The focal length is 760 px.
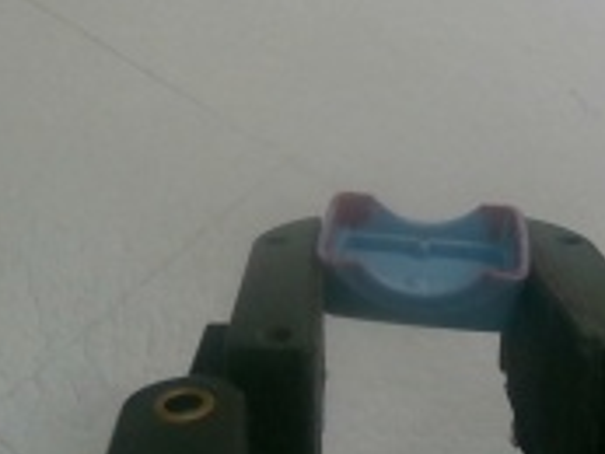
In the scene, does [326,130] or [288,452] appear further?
[326,130]

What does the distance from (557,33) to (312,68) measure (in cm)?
9.0

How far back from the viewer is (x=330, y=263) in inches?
3.19

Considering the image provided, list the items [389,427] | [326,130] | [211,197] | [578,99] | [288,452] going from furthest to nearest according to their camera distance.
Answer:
[578,99] > [326,130] > [211,197] > [389,427] > [288,452]

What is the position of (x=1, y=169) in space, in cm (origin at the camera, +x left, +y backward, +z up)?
(6.7, -17.4, 1.3)

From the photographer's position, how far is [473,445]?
0.14 metres

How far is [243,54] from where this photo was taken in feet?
0.71

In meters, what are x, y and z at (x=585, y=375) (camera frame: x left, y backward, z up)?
(-0.027, -0.070, -0.014)

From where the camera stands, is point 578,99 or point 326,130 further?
point 578,99

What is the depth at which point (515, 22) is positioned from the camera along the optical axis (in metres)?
0.25

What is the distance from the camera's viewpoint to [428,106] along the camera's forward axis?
213 millimetres

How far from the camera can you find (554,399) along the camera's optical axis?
0.252 ft

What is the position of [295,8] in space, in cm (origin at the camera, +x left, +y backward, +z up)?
(0.2, -23.5, 6.7)

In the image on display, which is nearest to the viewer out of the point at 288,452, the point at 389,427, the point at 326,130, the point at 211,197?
the point at 288,452

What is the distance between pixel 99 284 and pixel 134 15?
0.10m

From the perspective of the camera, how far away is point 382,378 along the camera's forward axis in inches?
5.98

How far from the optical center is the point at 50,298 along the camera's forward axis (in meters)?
0.15

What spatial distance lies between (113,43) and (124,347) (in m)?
0.10

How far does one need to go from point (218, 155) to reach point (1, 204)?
0.164 ft

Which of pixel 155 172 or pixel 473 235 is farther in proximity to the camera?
pixel 155 172

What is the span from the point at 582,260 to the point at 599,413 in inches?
0.82

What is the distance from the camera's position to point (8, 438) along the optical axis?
13.3 cm
